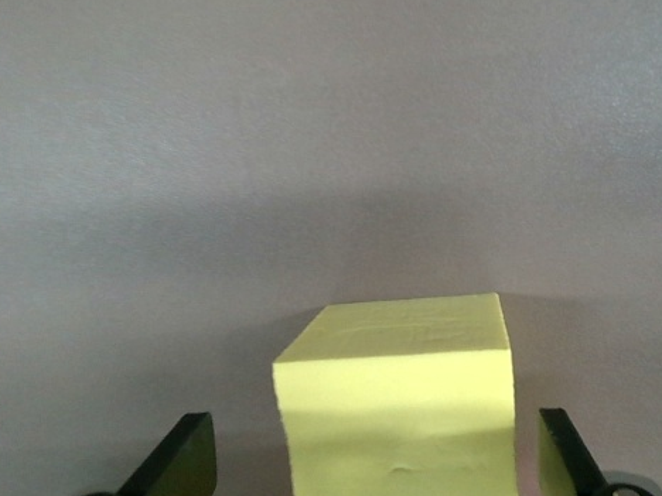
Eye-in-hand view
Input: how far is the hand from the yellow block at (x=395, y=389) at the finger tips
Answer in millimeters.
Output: 35
